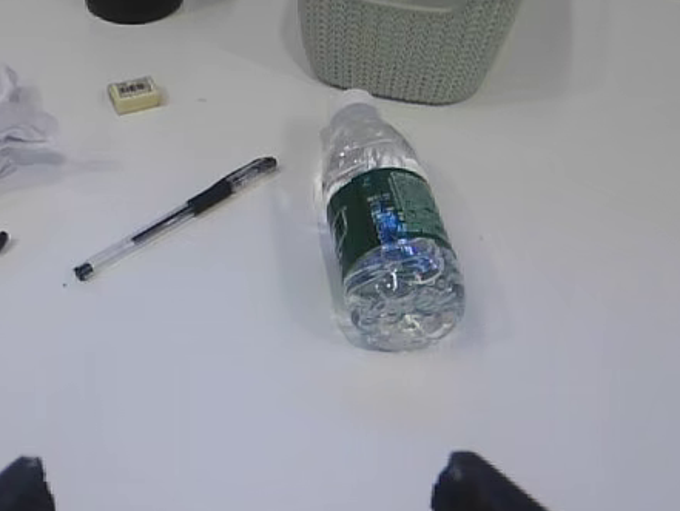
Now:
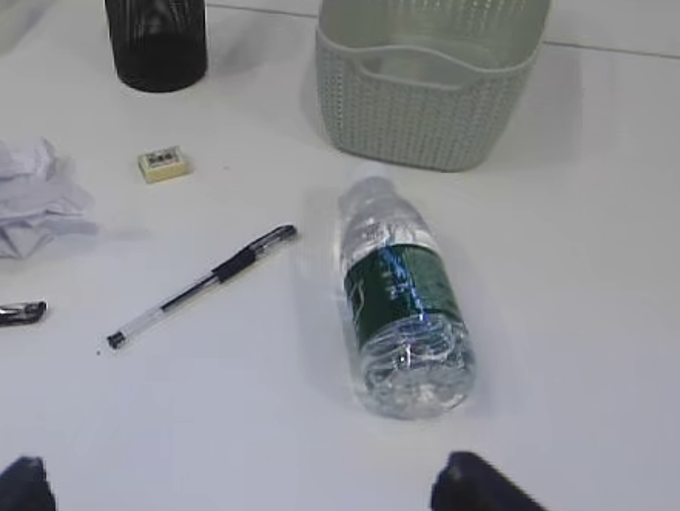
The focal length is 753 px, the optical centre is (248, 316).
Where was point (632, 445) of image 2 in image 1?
[627, 378]
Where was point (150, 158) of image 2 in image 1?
[121, 87]
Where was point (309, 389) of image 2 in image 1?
[288, 323]
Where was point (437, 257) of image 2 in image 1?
[424, 182]
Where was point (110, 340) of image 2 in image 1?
[77, 271]
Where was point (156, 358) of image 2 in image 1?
[126, 291]
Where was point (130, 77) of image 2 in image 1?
[100, 9]
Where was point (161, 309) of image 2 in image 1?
[132, 241]
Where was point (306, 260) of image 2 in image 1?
[286, 193]
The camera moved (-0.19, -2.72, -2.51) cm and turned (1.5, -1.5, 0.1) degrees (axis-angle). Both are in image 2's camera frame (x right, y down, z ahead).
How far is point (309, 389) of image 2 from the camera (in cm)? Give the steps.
In image 1: (288, 323)
Lens distortion: small
With the camera's turn undone = (288, 323) rotated by (-1.5, 1.5, -0.1) degrees = (308, 343)
Disparity in y = 343 - 389 = -46 px
Pixels from centre = 343 - 316 = 27 px
Depth = (focal length × move down - pixels from centre × move ahead) / disparity = (753 × (-2.72) - 27 × (-2.51)) / (-46) = (-2048.16 - (-67.77)) / (-46) = -1980.39 / (-46) = 43.1 cm
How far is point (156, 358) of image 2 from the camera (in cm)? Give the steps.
In image 1: (126, 291)
Lens distortion: small
With the camera's turn undone = (126, 291) rotated by (-1.5, 1.5, -0.1) degrees = (146, 311)
Disparity in y = 311 - 358 = -47 px
Pixels from centre = 311 - 316 = -5 px
Depth = (focal length × move down - pixels from centre × move ahead) / disparity = (753 × (-2.72) - (-5) × (-2.51)) / (-47) = (-2048.16 - 12.55) / (-47) = -2060.71 / (-47) = 43.8 cm
